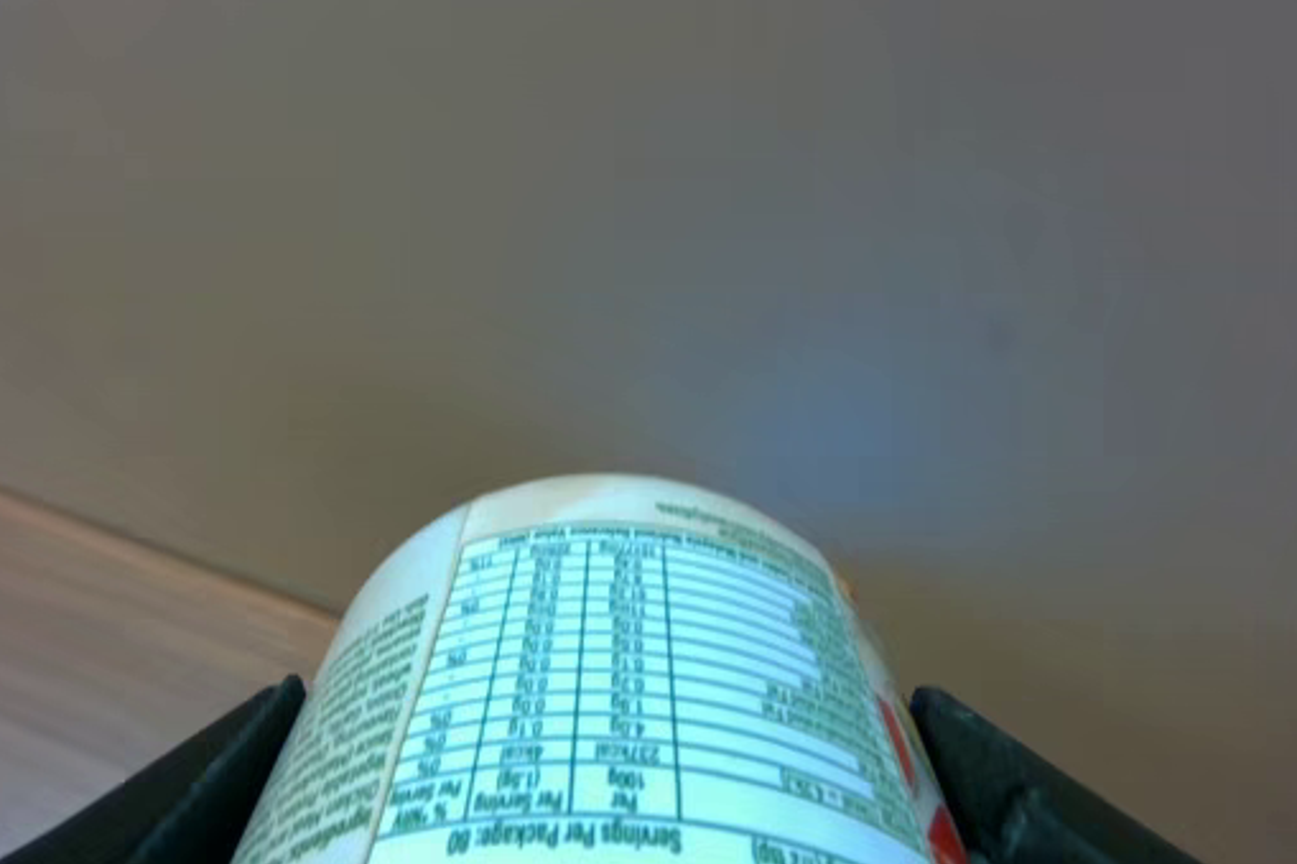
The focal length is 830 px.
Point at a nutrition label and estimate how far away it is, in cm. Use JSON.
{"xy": [645, 740], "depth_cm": 6.3}
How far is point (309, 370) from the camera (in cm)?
29.0
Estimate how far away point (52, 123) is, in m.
0.27
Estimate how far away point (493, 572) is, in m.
0.08
